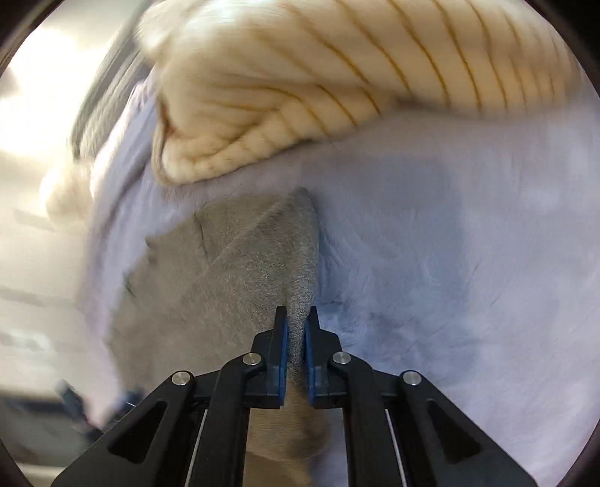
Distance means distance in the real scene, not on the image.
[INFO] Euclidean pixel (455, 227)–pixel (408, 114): 80 millimetres
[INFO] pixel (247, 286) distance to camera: 153 millimetres
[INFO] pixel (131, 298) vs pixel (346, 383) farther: pixel (131, 298)
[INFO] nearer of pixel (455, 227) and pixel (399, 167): pixel (455, 227)
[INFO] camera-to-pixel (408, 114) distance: 116 millimetres
